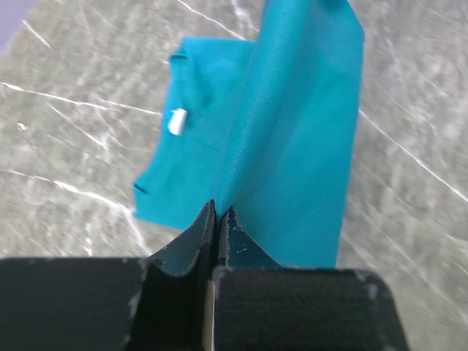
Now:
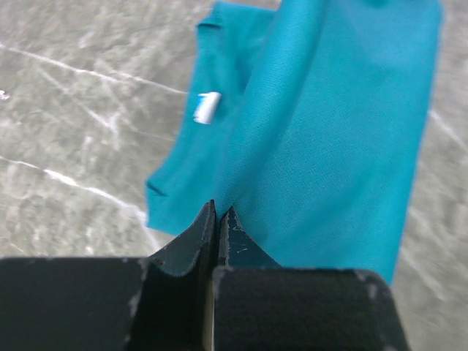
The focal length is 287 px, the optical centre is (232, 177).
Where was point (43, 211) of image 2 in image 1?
[54, 213]
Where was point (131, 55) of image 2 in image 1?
[116, 87]
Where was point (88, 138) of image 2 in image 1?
[86, 155]
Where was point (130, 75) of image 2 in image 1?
[116, 103]
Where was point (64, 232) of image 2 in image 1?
[70, 229]
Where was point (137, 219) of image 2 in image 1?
[124, 215]
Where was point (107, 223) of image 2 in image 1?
[101, 219]
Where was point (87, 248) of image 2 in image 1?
[87, 240]
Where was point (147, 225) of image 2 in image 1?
[134, 218]
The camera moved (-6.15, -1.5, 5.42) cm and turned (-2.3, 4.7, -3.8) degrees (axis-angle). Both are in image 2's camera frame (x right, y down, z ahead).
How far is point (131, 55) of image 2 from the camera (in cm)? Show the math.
In image 1: (116, 87)
Lens distortion: small
Without the rotation = (116, 87) rotated by (2.3, -4.7, 3.8) degrees = (93, 62)
Shift in x = 93 - 131 = -38 px
Pixels from centre = 93 - 232 = -139 px
Depth = (focal length × move right - pixels from centre × move ahead) / shift = (287 × (-6.15) - (-139) × 5.42) / (-38) = (-1765.05 - (-753.38)) / (-38) = -1011.67 / (-38) = 26.6 cm
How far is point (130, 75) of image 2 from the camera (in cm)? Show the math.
In image 1: (116, 103)
Lens distortion: small
Without the rotation = (116, 103) rotated by (2.3, -4.7, 3.8) degrees = (92, 79)
Shift in x = 92 - 130 = -38 px
Pixels from centre = 92 - 232 = -140 px
Depth = (focal length × move right - pixels from centre × move ahead) / shift = (287 × (-6.15) - (-140) × 5.42) / (-38) = (-1765.05 - (-758.8)) / (-38) = -1006.25 / (-38) = 26.5 cm
